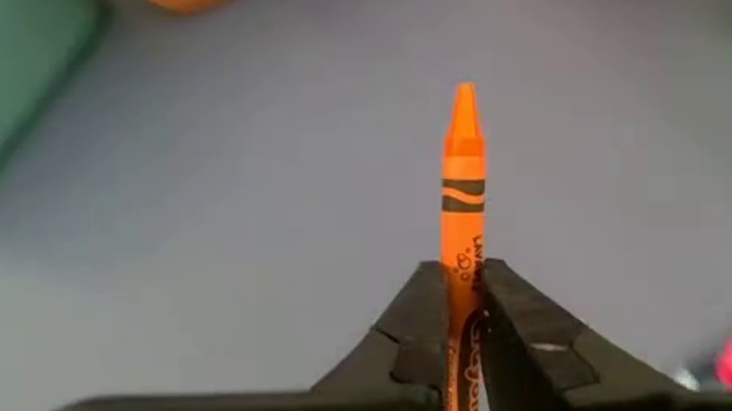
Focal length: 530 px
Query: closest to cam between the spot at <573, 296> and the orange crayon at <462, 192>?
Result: The orange crayon at <462, 192>.
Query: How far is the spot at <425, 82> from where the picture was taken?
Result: 21 centimeters.
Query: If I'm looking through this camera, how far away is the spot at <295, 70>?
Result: 23 centimeters.
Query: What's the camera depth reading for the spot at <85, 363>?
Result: 21 centimeters.
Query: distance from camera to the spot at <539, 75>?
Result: 20 centimeters.
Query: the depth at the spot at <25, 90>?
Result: 24 centimeters.
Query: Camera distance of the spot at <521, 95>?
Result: 20 centimeters.
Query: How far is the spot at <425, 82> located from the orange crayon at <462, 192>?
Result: 12 centimeters.
